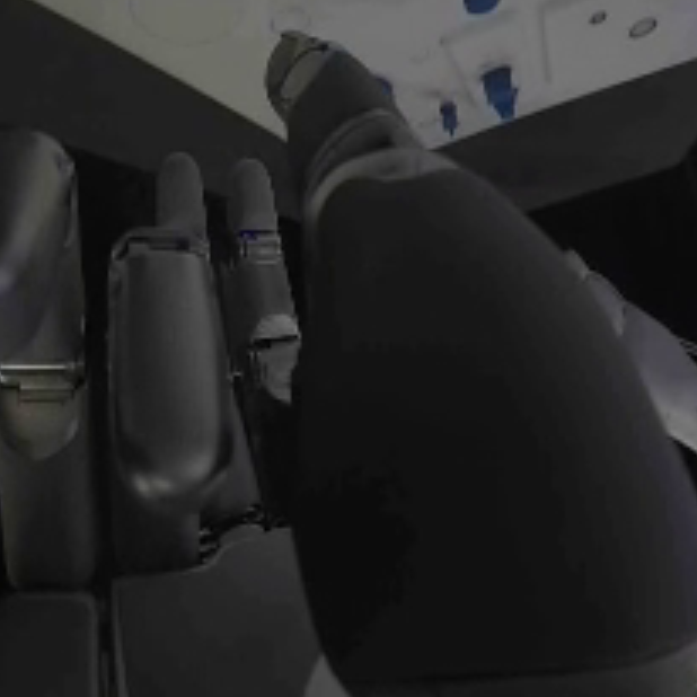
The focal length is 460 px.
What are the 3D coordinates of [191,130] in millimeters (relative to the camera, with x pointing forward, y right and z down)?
(322, -123, -133)

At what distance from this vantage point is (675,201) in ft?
3.858

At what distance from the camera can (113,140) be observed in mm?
307

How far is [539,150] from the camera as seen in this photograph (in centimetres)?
49.2

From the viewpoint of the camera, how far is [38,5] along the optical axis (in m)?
0.172

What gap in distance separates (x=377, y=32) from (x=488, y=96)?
0.107m

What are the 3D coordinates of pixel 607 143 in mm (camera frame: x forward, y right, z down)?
(512, 341, -204)

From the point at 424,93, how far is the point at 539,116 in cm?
15.6

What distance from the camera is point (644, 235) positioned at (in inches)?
47.75

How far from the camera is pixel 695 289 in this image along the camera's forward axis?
3.803 ft

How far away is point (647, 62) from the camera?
0.318 metres

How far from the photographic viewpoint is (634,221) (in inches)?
47.74

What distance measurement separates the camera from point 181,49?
0.228 metres

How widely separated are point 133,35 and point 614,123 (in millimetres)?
504

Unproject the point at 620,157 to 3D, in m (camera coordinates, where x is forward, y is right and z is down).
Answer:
(0.574, 0.405, -0.213)
